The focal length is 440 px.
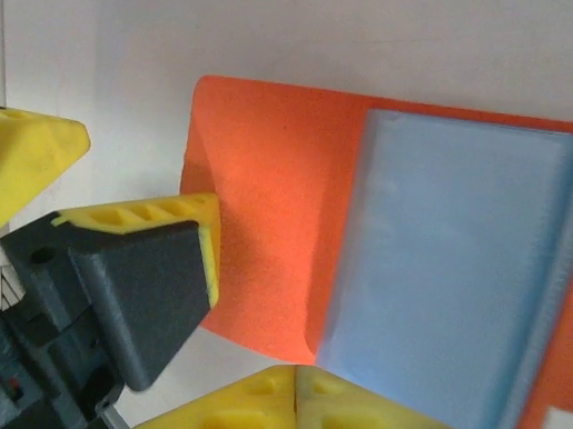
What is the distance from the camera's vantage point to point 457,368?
0.432 ft

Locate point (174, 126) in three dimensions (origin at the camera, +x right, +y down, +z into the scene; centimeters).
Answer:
(-6.4, -5.0, 25.0)

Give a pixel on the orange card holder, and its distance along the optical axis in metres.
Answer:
(268, 177), 0.191 metres

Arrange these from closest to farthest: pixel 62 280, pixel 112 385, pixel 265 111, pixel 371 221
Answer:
pixel 62 280
pixel 112 385
pixel 371 221
pixel 265 111

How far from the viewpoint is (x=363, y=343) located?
0.512 ft

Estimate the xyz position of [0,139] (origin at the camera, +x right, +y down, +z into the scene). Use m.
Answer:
(-0.126, -0.033, 0.192)

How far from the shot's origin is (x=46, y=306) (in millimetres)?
105

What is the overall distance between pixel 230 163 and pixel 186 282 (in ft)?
0.29

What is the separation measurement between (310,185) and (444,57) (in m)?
0.07

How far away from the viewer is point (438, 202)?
0.443 ft

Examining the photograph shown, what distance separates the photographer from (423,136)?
0.454ft

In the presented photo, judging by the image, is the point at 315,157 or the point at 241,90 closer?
the point at 315,157

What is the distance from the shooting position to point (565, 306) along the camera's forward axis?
0.11 metres

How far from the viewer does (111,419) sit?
1.128 ft

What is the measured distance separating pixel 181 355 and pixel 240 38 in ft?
0.59

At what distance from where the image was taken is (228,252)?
8.35 inches

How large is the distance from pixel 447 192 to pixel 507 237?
0.02 m
